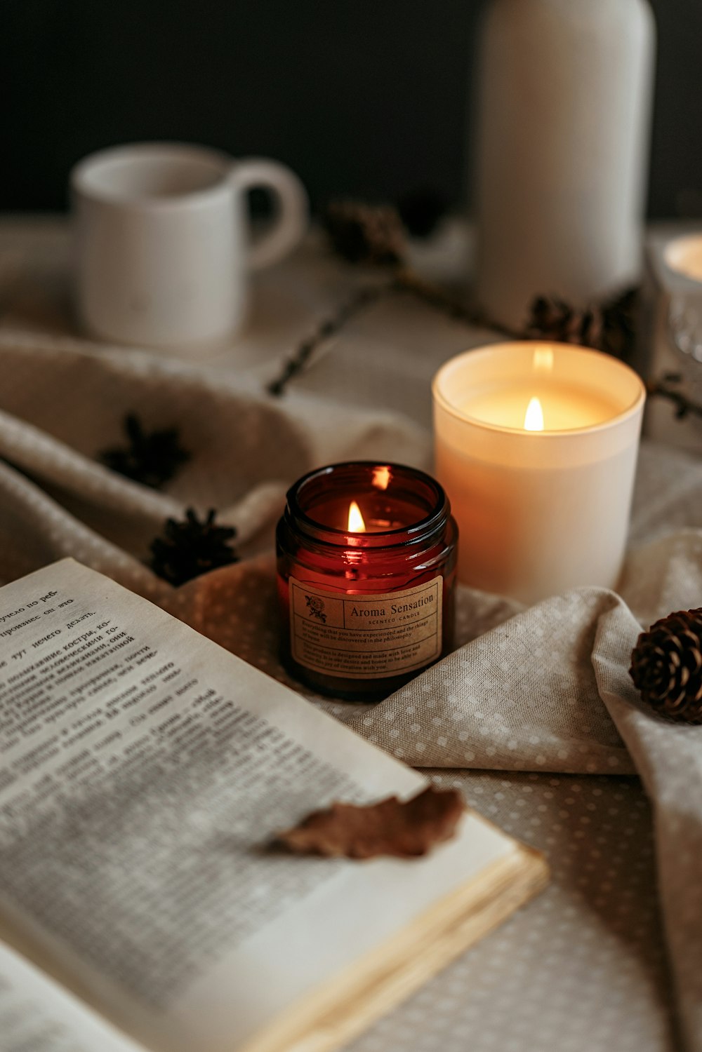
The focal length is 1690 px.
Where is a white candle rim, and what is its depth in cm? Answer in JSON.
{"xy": [522, 430], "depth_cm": 61.4}
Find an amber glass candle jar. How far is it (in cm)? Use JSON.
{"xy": [364, 576], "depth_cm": 58.3}
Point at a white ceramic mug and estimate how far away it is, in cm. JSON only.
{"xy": [174, 240], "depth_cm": 80.0}
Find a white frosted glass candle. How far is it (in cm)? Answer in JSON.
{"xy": [538, 465], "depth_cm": 61.8}
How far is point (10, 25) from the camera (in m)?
0.949
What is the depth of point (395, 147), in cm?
101.4
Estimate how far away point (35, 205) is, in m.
1.033
